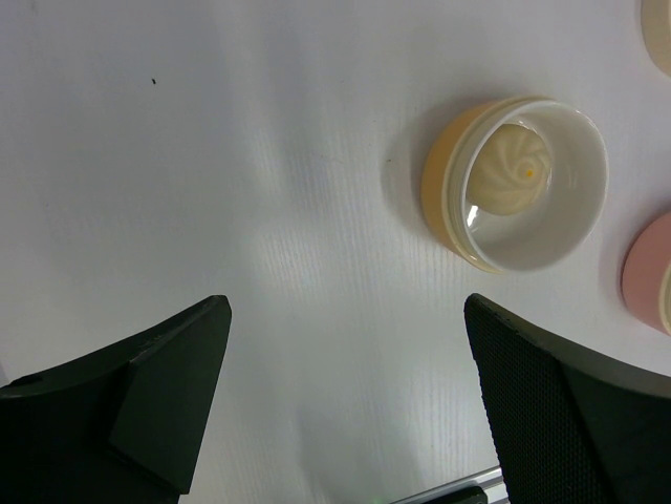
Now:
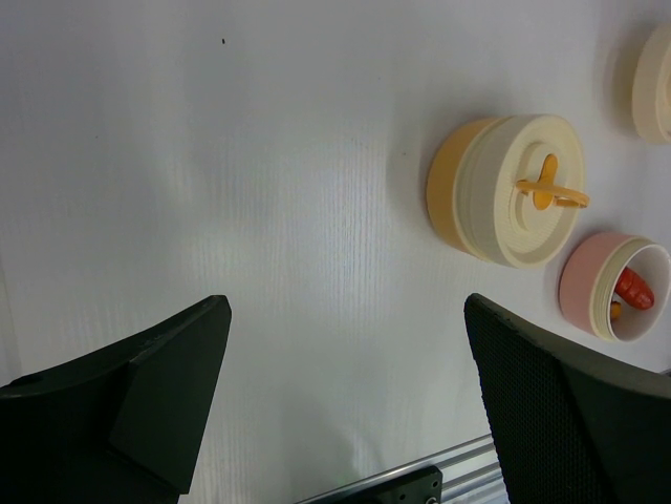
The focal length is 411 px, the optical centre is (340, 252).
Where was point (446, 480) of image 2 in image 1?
[491, 501]
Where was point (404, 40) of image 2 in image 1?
[368, 29]
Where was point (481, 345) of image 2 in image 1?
on the gripper
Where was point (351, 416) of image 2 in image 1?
[369, 439]
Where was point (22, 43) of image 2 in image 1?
out of view
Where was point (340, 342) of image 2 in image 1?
[344, 367]
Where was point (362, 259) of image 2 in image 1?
[355, 280]
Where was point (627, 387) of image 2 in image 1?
on the gripper
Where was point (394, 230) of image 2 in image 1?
[390, 244]
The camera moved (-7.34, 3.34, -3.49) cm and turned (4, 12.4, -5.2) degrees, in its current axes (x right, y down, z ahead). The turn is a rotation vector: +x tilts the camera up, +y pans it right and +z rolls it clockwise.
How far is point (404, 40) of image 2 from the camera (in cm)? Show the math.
Match in image 1: (368, 29)
Lens distortion: small
Corrected for the turn = (368, 29) rotated by (-4, -12.4, 5.2) degrees = (298, 64)
Disparity in x = 298 - 404 = -106 px
Pixels from centre = 298 - 340 = -42 px
Depth = (focal length × move right - pixels from centre × move ahead) / disparity = (411 × (-7.34) - (-42) × (-3.49)) / (-106) = (-3016.74 - 146.58) / (-106) = -3163.32 / (-106) = 29.8 cm
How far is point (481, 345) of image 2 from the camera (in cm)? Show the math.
Match in image 1: it moves with the camera, so can't triangulate
Depth ≈ 13.3 cm
